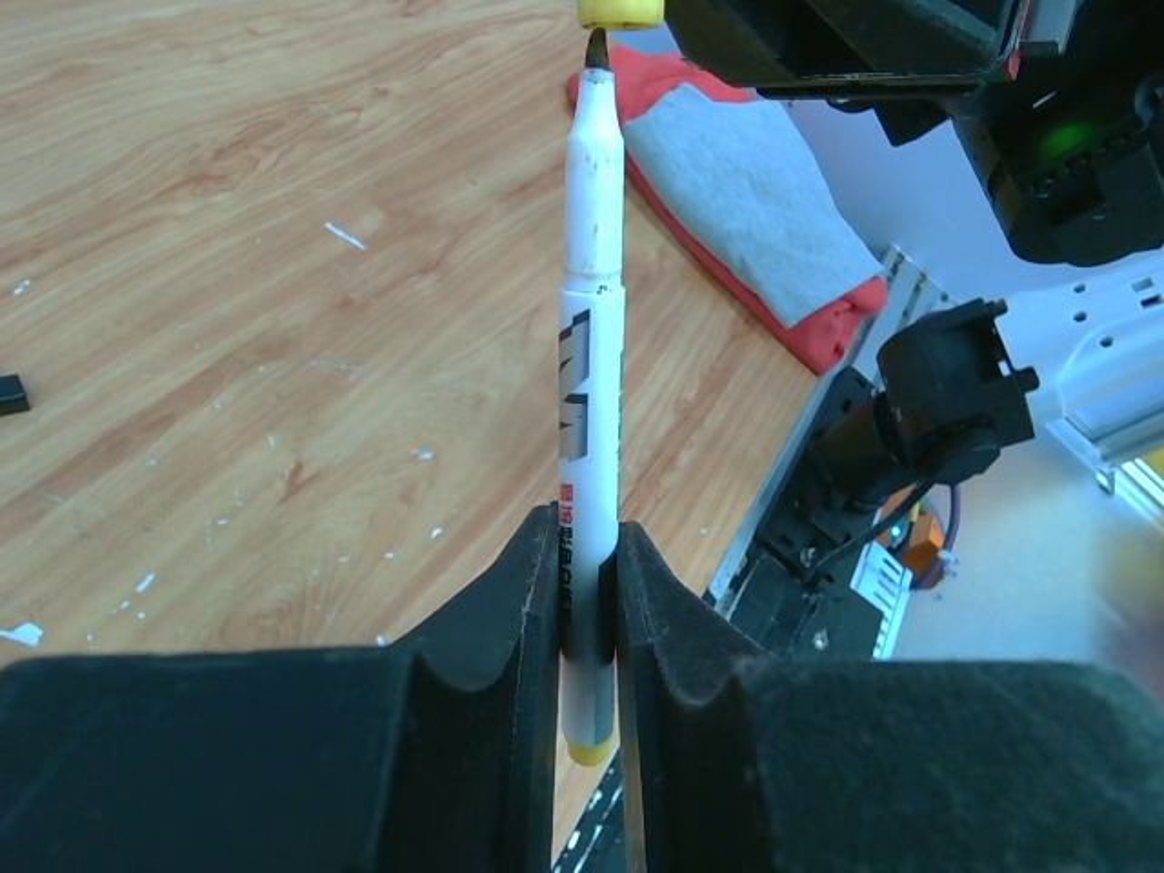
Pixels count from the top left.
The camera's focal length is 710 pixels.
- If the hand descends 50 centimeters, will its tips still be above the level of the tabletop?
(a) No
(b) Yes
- (a)
